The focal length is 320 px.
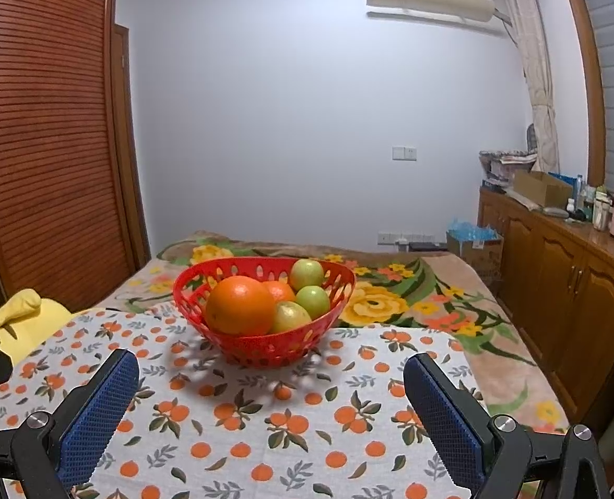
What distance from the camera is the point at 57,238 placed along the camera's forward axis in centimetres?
88.5

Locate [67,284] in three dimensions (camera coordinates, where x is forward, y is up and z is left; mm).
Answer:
(933, -122, 870)

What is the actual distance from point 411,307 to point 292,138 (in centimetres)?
149.3

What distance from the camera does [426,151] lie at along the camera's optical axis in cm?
206.0

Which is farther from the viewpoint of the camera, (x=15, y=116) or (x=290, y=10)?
(x=290, y=10)

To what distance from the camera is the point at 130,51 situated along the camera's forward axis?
74.81 inches

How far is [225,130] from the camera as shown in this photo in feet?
6.95

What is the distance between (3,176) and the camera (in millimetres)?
620

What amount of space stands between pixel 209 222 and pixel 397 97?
5.421 feet

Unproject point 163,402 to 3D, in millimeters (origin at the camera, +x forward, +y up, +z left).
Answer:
(330, -187, 170)

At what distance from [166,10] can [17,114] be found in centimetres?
181.8

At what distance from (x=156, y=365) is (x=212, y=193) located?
2.05 meters

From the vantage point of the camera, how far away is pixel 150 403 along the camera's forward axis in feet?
1.07

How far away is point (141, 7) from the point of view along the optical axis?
5.774 ft

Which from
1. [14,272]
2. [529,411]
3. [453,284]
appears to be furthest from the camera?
[453,284]

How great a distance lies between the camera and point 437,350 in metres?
0.42

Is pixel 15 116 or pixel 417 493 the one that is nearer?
pixel 417 493

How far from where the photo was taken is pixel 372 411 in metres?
0.33

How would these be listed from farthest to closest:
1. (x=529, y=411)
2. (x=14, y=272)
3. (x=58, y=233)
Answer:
(x=58, y=233), (x=14, y=272), (x=529, y=411)

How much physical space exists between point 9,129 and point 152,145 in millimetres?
1649

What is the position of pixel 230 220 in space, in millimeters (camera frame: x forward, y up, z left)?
(2362, 224, 572)

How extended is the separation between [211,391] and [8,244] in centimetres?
85.8

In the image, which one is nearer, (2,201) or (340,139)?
(2,201)
